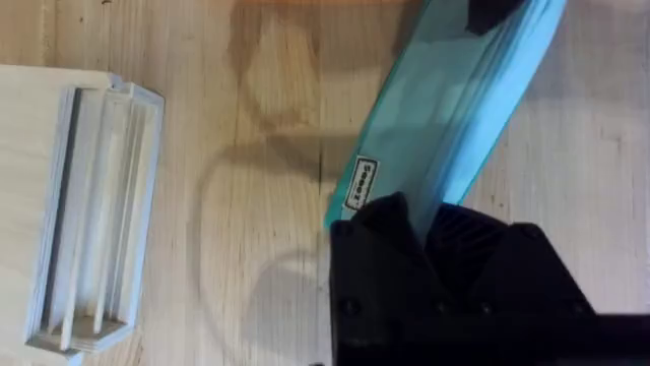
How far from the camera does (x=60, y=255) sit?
0.249 m

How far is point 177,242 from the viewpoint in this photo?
28.7cm

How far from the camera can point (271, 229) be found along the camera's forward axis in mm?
281

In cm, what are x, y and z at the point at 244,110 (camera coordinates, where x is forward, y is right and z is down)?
(28.6, -6.0, -5.9)

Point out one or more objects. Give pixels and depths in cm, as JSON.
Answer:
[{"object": "white box", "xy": [96, 212], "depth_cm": 26.3}, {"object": "bag", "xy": [448, 112], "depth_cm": 19.2}]

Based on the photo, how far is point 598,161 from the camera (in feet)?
0.864

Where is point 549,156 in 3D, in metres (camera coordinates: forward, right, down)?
(0.266, 0.164, -0.022)

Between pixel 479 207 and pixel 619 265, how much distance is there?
102mm

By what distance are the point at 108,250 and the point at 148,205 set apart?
4.2 cm

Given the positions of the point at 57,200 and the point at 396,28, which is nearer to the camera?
the point at 57,200

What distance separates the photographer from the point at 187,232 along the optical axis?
28.7cm

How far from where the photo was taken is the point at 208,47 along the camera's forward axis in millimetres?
289

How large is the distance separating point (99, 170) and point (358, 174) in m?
0.182

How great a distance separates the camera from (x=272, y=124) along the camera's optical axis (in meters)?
0.283

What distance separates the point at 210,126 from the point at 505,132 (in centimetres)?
22.0

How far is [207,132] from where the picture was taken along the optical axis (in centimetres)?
28.8

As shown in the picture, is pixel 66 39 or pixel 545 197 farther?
pixel 66 39

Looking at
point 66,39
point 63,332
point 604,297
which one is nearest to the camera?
point 63,332
